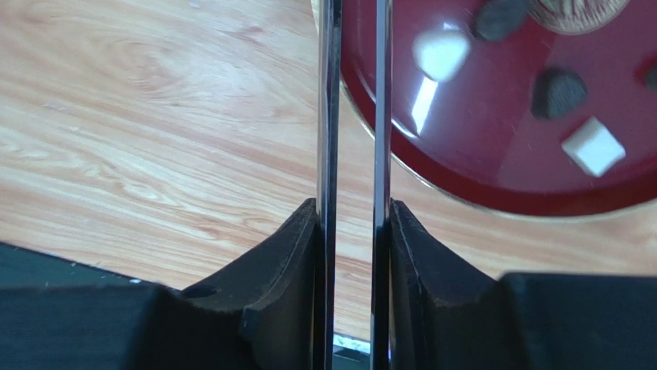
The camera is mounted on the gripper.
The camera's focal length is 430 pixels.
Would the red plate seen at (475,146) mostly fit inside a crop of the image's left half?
no
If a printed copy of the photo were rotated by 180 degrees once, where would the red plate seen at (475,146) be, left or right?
left
